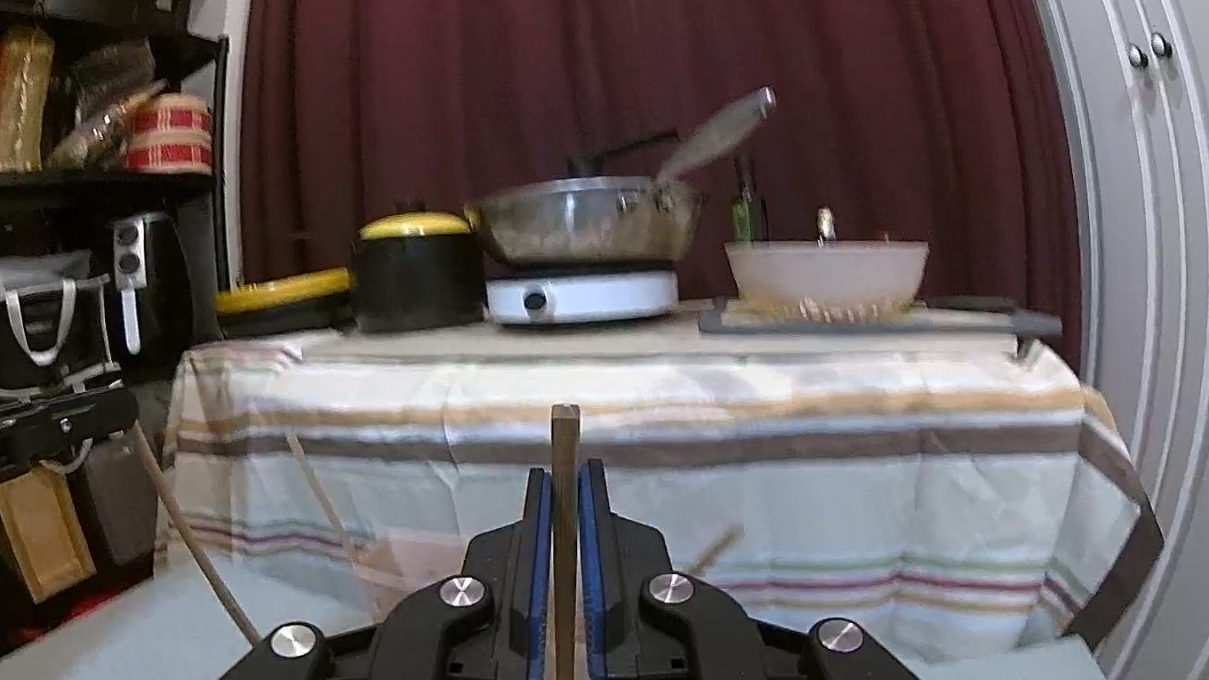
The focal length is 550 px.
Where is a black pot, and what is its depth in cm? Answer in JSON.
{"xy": [417, 268], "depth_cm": 75.4}
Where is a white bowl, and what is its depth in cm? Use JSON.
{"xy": [836, 281], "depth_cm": 47.0}
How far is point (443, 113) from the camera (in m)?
1.085
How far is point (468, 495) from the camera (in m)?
0.544
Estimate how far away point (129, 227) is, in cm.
82.3
